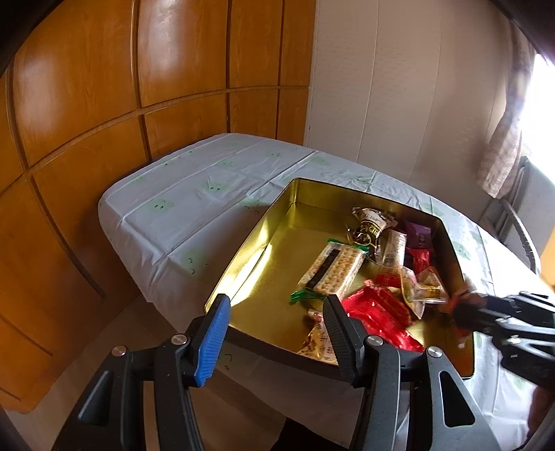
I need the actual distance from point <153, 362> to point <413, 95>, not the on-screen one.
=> 57.4 inches
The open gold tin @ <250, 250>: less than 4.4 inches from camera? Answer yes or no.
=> no
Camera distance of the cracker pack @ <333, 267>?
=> 9.4 inches
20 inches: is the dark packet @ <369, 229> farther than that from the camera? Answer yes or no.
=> no
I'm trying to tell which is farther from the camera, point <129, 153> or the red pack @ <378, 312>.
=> point <129, 153>
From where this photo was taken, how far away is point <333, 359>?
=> 6.3 inches
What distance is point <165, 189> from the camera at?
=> 15.9 inches
